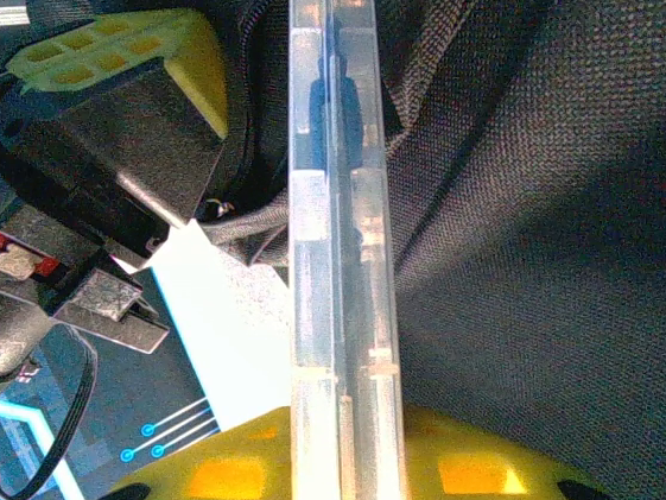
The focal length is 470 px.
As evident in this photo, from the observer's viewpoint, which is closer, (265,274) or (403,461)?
(403,461)

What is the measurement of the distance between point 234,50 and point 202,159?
3.8 centimetres

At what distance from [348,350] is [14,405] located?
739mm

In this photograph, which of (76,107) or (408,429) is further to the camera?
(76,107)

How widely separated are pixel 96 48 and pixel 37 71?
1.8cm

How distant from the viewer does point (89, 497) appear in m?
0.060

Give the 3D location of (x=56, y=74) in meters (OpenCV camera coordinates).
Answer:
(-0.079, -0.050, 0.135)

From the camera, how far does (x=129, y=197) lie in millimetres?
152

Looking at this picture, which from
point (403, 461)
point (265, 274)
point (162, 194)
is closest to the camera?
point (403, 461)

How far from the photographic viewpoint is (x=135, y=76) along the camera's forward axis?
133 mm

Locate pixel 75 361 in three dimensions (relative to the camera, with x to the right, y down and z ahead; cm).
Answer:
(-37.5, 16.3, 67.8)

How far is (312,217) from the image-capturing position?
80 millimetres

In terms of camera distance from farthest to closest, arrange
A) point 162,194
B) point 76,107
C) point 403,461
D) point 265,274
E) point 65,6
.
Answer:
point 265,274 > point 65,6 > point 162,194 > point 76,107 > point 403,461

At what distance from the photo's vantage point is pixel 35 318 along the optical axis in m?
0.143

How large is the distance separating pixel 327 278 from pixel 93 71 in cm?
10.6

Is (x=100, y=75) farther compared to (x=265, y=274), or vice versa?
(x=265, y=274)

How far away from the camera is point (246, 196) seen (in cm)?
18.4

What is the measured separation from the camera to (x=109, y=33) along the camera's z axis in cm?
15.0

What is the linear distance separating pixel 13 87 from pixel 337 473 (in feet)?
0.454

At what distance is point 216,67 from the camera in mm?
158

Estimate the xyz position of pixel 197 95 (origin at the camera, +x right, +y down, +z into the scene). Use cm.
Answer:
(-4.3, -4.8, 14.8)

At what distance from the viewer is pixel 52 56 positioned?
14.3cm

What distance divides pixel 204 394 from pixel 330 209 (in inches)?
29.68
